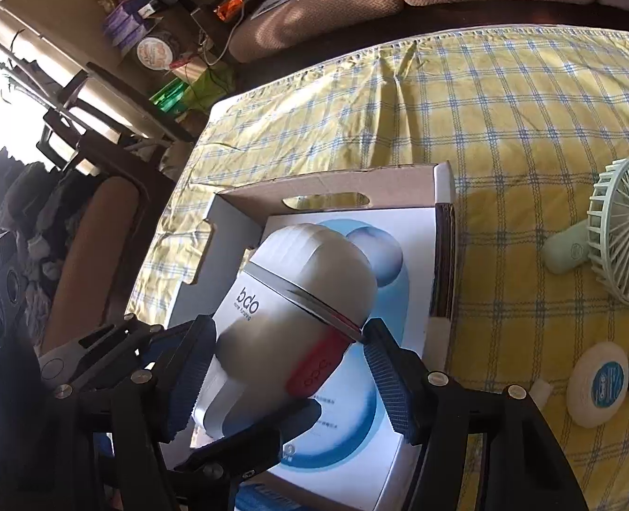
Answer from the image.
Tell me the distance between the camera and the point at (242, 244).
24.3 cm

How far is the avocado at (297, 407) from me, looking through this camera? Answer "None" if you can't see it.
None

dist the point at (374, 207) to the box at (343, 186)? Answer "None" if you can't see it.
2.7 cm

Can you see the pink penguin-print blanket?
no

